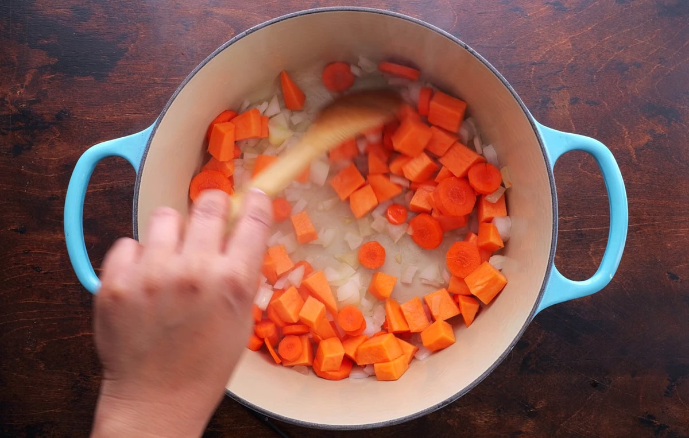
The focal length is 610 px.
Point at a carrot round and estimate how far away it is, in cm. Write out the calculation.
Position in the image: (209, 183)
Edges: (189, 186), (228, 180)
Size in the image = √((228 - 189)² + (186 - 180)²) = 39 px
Real size ≈ 2.8 cm
Distance = focal length × real size / size in the image = 610 × 2.8 / 39 = 43.8 cm
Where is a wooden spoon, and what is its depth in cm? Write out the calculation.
Position in the image: (323, 138)
Edges: (229, 214), (392, 90)
Size in the image = √((392 - 229)² + (214 - 90)²) = 205 px
Real size ≈ 14.1 cm
Distance = focal length × real size / size in the image = 610 × 14.1 / 205 = 42.0 cm
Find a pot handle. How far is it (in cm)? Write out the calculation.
Position in the image: (616, 217)
Edges: (588, 294), (589, 137)
Size in the image = √((589 - 588)² + (294 - 137)²) = 157 px
Real size ≈ 9.0 cm
Distance = focal length × real size / size in the image = 610 × 9.0 / 157 = 35.0 cm
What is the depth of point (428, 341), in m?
0.414
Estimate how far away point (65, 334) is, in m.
0.418
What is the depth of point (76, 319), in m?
0.417
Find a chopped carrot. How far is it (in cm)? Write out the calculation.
Position in the image: (460, 159)
Edges: (438, 161), (485, 158)
Size in the image = √((485 - 438)² + (161 - 158)²) = 47 px
Real size ≈ 3.3 cm
Distance = focal length × real size / size in the image = 610 × 3.3 / 47 = 42.8 cm
